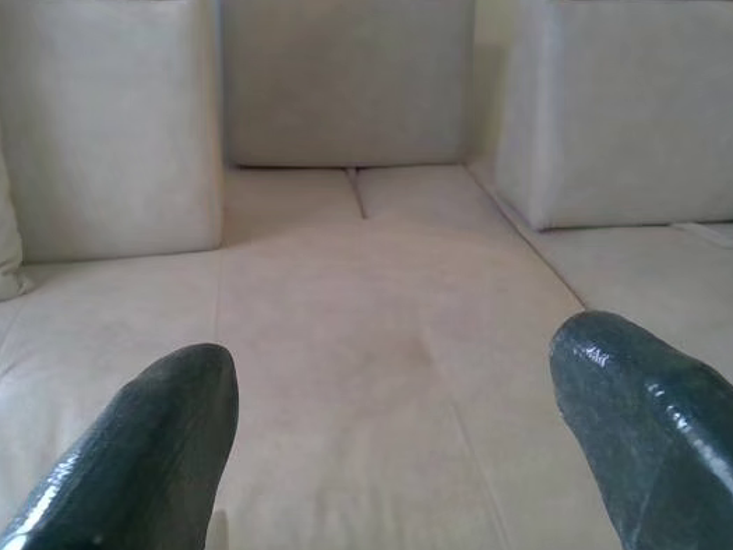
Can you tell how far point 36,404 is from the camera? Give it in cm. 65.4
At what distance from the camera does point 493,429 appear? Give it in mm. 666
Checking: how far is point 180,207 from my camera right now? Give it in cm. 93.6
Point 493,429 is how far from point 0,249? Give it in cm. 73.8
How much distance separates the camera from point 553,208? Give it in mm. 1092
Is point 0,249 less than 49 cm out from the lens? no
